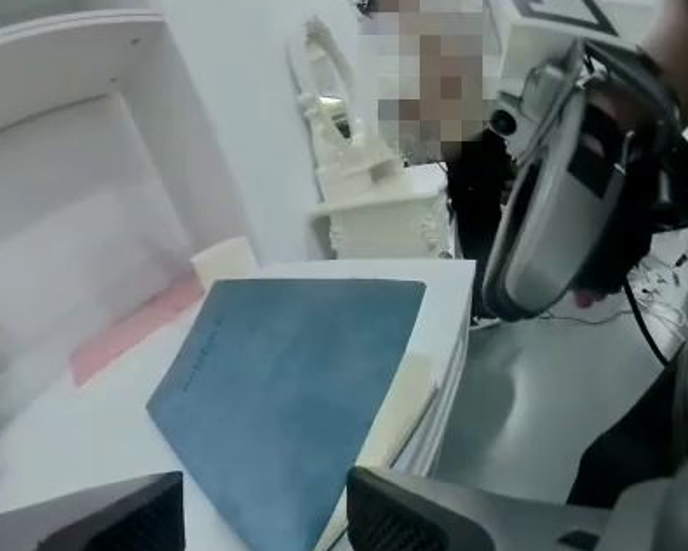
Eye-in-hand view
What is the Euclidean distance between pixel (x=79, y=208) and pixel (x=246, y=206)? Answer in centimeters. approx 35.9 cm
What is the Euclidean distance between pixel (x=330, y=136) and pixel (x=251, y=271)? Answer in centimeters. approx 98.1 cm
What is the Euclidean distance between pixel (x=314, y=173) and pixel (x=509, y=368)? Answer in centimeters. approx 120.7 cm
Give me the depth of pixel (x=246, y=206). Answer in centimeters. I'd say 47.1 cm.
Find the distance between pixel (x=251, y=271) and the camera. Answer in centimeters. Estimated at 34.4 cm.
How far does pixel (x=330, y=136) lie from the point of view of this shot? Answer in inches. Roughly 44.4 in.
